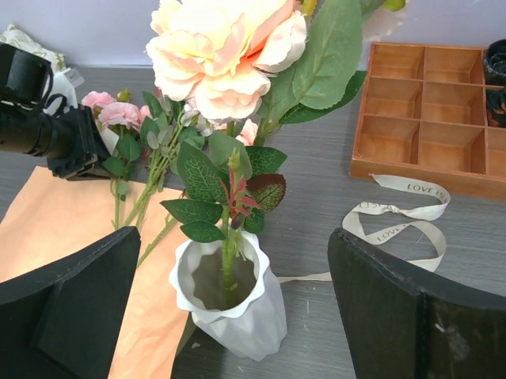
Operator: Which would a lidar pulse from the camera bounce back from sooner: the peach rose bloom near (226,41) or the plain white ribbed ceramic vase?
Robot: the peach rose bloom
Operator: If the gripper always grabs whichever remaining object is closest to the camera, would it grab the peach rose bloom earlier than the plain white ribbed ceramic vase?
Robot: yes
